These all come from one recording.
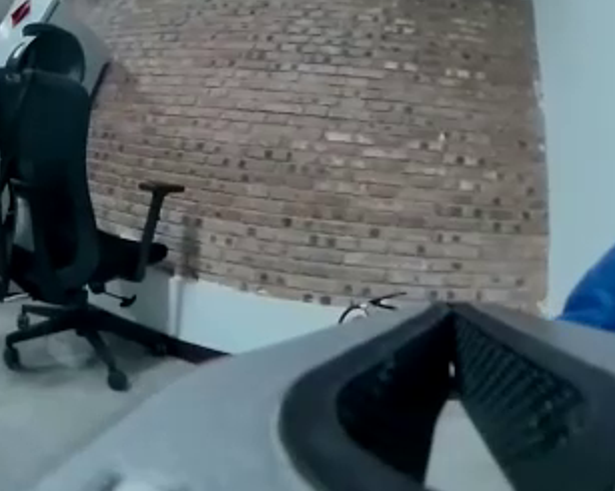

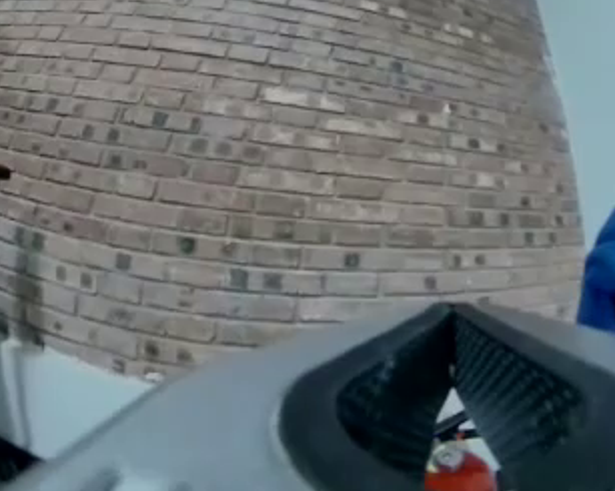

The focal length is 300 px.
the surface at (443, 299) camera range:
72 cm
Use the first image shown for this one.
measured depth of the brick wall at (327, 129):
129 cm
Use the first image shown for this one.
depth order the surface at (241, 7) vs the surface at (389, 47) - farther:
the surface at (241, 7)
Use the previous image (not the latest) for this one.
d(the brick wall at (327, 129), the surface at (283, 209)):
40 cm
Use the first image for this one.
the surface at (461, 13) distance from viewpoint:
110 cm
